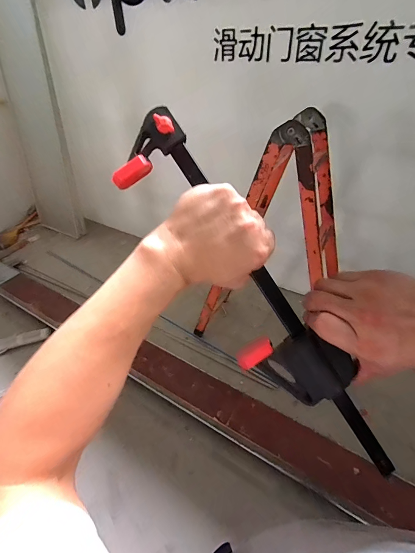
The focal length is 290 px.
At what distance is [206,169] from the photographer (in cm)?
240.9

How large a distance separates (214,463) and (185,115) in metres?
2.31

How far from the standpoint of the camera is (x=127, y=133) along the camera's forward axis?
2506 millimetres

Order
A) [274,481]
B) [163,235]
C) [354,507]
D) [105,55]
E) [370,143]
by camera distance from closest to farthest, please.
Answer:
1. [163,235]
2. [354,507]
3. [274,481]
4. [370,143]
5. [105,55]

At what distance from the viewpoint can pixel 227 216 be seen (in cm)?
26.4

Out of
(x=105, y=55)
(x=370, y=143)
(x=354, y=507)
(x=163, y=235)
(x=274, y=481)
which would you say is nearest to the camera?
(x=163, y=235)

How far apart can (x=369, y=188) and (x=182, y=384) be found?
5.197ft

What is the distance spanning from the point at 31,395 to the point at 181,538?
158.2 cm

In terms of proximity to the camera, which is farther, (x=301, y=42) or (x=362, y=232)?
(x=362, y=232)

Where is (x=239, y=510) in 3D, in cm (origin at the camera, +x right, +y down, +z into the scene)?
(15.8, 115.6, 144.1)

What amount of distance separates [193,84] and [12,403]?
7.540ft

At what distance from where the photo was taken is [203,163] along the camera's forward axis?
2382 millimetres

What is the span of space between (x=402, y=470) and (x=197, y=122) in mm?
2567

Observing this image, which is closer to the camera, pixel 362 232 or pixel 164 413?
pixel 164 413

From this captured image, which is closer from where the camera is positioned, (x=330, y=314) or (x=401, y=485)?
(x=330, y=314)

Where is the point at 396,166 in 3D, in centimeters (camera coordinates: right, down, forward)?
(107.0, -62.3, 165.1)

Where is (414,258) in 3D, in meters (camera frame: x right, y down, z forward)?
(1.284, -0.111, 1.805)

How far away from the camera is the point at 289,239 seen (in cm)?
249.4

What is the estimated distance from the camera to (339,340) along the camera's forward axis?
0.912ft

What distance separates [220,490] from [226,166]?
83.08 inches

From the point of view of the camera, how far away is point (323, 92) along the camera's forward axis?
162.2 cm

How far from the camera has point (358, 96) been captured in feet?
5.17

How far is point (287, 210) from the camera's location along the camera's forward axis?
2372 millimetres
